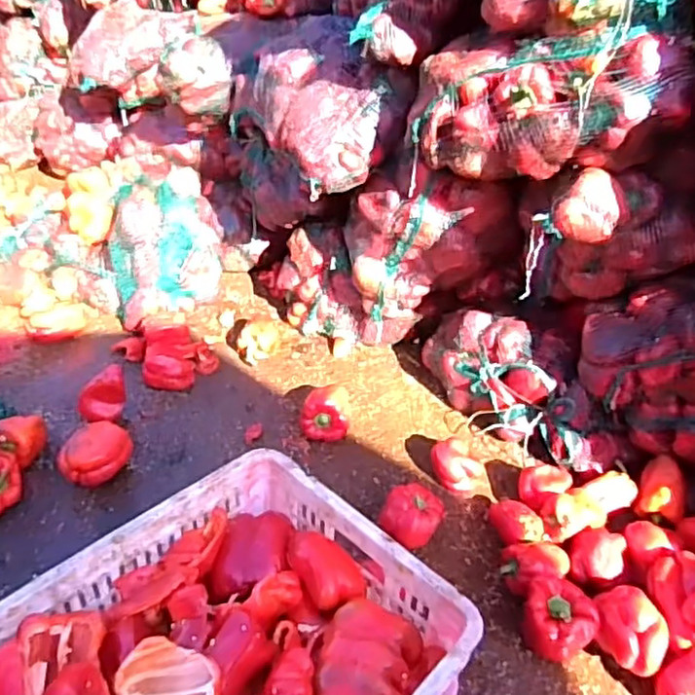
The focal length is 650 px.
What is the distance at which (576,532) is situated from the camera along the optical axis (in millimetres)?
1041

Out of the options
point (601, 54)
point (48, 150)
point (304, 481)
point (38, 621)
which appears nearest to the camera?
point (38, 621)

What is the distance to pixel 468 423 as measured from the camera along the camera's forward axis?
1.323 metres

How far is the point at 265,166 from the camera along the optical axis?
60.54 inches

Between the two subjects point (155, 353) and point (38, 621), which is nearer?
point (38, 621)

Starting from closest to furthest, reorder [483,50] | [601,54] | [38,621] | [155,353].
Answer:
[38,621]
[601,54]
[483,50]
[155,353]

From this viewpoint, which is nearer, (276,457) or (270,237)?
(276,457)

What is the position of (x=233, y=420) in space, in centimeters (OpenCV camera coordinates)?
(-22.8, 14.4, 130.3)

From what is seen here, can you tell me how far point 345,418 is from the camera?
124.6cm

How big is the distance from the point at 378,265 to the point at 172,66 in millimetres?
703

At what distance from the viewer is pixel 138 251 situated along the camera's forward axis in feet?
5.189

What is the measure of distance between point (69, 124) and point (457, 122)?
1536 mm

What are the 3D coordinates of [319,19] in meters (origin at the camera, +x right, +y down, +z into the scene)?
(-0.059, -0.700, 1.399)

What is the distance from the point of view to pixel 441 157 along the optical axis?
1098 mm

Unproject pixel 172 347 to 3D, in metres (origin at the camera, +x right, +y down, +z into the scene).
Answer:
(-0.376, -0.001, 1.409)

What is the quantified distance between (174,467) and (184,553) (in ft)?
1.473

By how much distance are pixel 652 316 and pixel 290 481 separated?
65.8 cm

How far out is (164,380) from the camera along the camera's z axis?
135.2cm

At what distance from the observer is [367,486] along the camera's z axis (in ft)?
3.863

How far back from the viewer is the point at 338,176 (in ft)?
3.998

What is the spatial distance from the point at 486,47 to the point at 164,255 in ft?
3.001

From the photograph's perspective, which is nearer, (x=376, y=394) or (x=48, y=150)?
(x=376, y=394)

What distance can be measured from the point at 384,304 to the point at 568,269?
0.405 m
